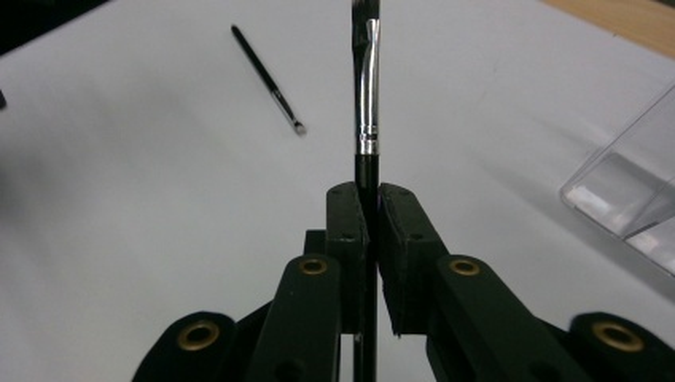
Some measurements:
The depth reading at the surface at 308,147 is 10 inches.
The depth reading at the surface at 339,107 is 11 inches.
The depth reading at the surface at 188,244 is 9 inches.
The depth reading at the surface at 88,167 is 11 inches.
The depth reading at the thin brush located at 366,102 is 3 inches.
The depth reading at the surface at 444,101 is 11 inches.
